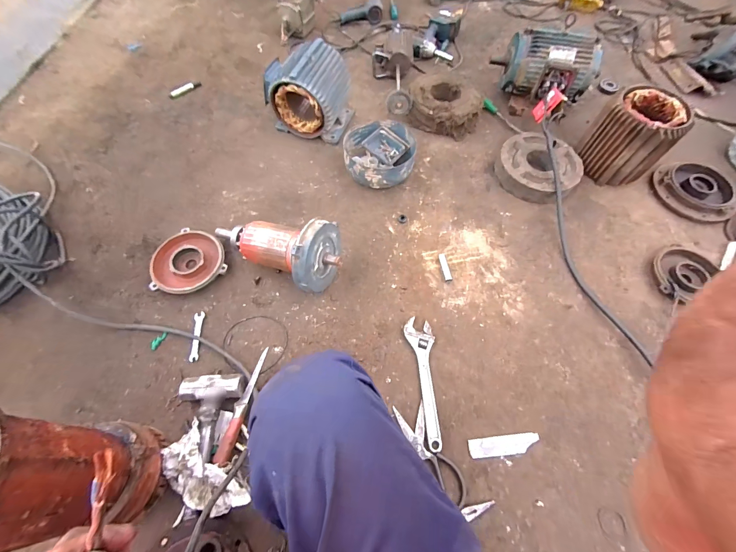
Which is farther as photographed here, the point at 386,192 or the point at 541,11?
the point at 541,11

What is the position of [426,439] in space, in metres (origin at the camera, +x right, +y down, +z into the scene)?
(0.125, 0.350, 0.684)

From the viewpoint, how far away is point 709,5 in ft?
4.98

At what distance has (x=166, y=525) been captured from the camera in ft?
1.94

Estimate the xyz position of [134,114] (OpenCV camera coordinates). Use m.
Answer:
(-0.790, -0.545, 1.079)

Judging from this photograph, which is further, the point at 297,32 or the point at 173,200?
the point at 297,32

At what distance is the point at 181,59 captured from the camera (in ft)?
4.09

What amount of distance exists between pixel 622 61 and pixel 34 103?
221.8cm

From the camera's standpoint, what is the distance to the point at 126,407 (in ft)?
2.31

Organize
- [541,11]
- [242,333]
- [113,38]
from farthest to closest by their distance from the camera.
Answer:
[541,11]
[113,38]
[242,333]

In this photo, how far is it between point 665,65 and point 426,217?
127.7cm

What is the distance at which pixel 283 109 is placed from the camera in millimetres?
995

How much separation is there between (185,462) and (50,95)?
51.07 inches

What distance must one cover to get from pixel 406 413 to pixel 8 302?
1025mm

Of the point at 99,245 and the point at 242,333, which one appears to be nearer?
the point at 242,333

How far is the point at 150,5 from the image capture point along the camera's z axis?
1357 millimetres

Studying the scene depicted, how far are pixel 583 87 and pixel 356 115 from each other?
76.0 cm

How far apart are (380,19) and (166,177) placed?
44.38 inches

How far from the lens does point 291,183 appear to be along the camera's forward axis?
0.99 m

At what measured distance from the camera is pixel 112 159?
39.45 inches

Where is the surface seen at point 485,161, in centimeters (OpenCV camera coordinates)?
(38.8, -37.8, 105.2)

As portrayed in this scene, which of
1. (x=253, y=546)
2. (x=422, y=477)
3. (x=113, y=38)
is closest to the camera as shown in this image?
(x=422, y=477)

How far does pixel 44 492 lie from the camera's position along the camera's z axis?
404mm
